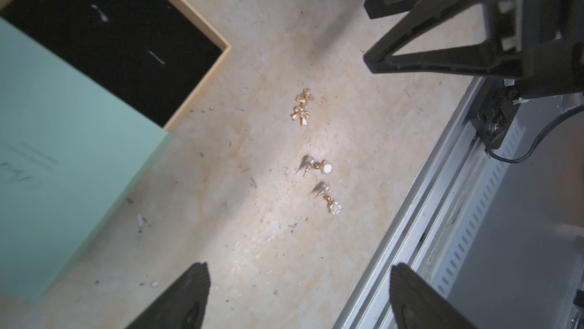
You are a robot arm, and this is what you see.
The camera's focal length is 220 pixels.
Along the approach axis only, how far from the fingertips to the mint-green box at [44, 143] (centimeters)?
2.2 cm.

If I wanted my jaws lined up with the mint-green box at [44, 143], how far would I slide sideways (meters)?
Roughly 0.109 m left for the mint-green box at [44, 143].

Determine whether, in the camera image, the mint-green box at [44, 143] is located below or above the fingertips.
The mint-green box at [44, 143] appears above the fingertips in the camera image.

